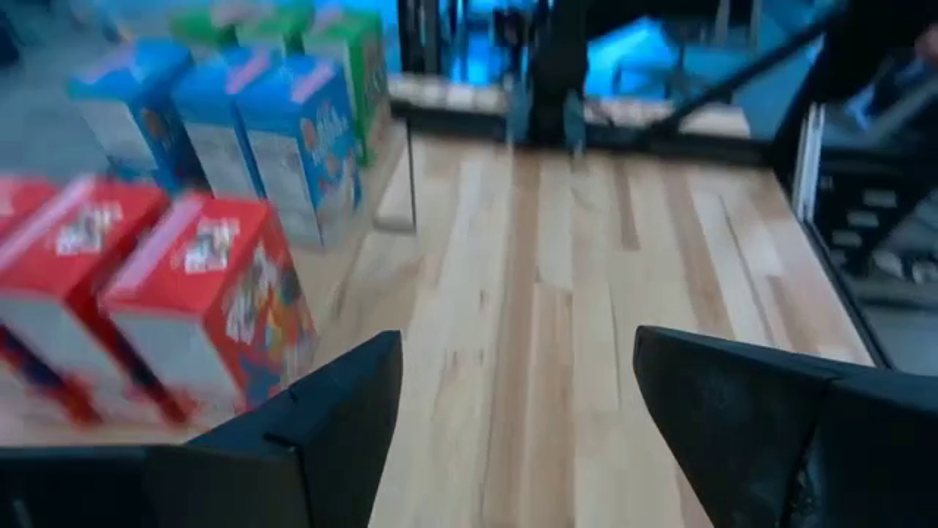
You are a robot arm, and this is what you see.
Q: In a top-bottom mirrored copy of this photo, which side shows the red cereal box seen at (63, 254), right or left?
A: left
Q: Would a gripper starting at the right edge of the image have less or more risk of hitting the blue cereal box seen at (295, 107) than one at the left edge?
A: less
